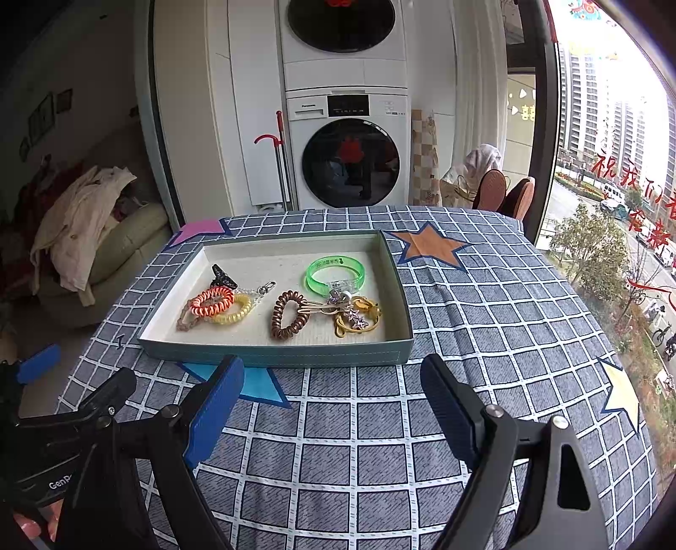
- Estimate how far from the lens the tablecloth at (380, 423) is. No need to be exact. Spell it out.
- One hundred ninety millimetres
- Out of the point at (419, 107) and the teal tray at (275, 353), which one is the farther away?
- The point at (419, 107)
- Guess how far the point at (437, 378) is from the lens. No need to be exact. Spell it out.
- Eighty-seven millimetres
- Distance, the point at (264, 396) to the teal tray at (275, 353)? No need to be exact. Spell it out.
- Forty-two millimetres
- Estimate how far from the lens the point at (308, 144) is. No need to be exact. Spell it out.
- One thousand one hundred thirty-two millimetres
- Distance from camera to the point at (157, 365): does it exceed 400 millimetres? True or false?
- False
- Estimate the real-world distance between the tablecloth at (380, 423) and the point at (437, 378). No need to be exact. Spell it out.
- One hundred twenty-eight millimetres
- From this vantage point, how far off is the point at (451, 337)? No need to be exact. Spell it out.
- Two hundred fifty-two millimetres
